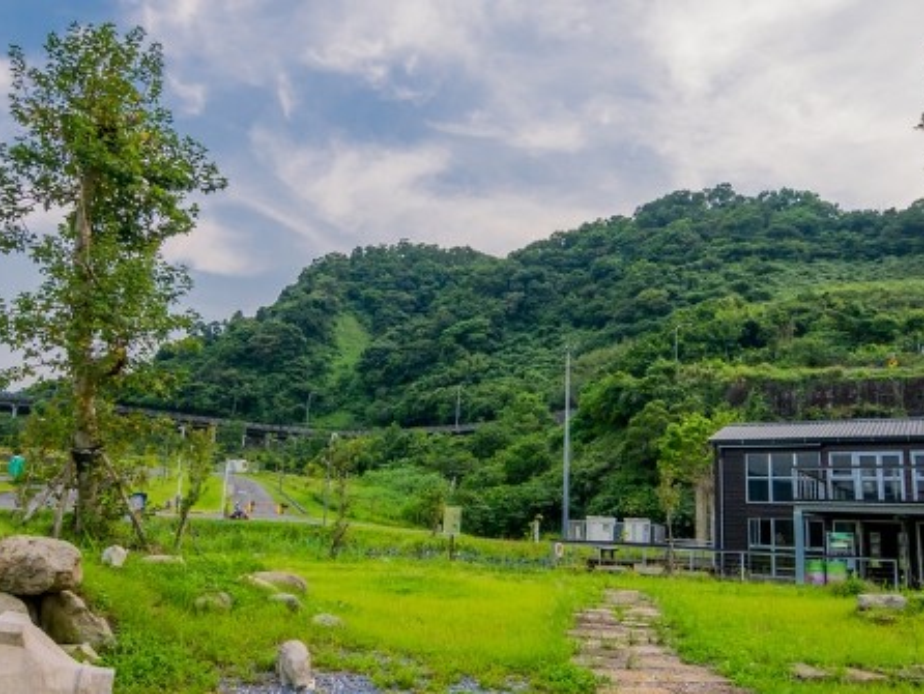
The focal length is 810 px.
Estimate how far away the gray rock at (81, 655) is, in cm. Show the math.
Edges: (61, 646), (101, 657)
Real size ≈ 33.6 cm
Size in pixels = sqrt((101 - 61)^2 + (657 - 646)^2) = 41 px
Depth = focal length * real size / size in pixels = 810 * 33.6 / 41 = 663.8 cm
